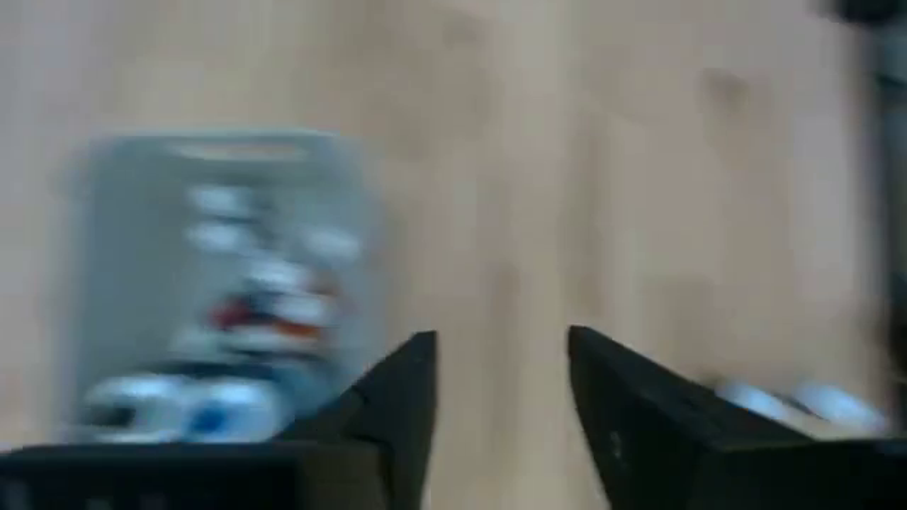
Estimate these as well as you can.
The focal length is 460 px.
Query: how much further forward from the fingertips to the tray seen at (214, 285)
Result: 0.170 metres
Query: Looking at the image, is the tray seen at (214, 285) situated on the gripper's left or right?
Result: Left
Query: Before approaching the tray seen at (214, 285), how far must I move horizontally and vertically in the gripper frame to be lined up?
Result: Left 0.165 metres; down 0.059 metres
